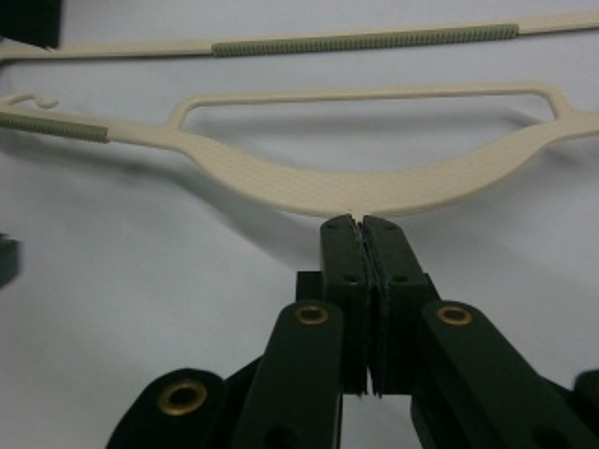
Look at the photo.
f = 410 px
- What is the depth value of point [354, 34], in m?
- Its depth is about 0.200 metres.
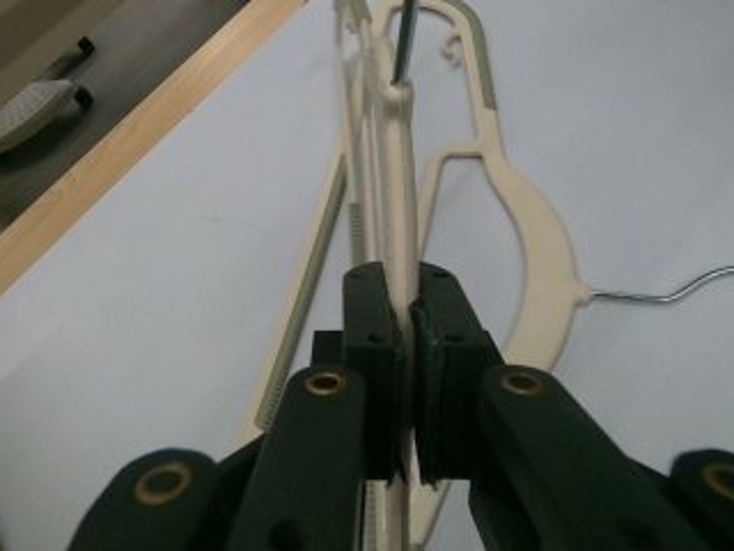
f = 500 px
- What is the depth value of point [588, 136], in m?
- Its depth is about 0.232 metres.
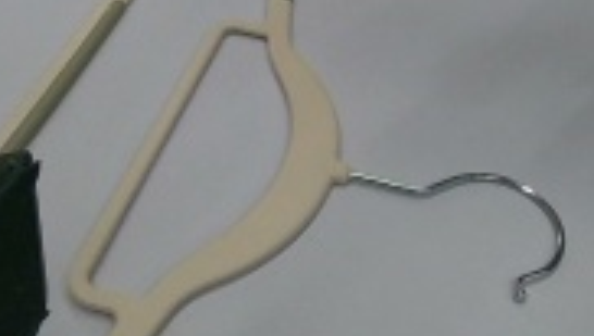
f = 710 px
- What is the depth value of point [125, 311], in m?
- Its depth is about 0.212 metres.
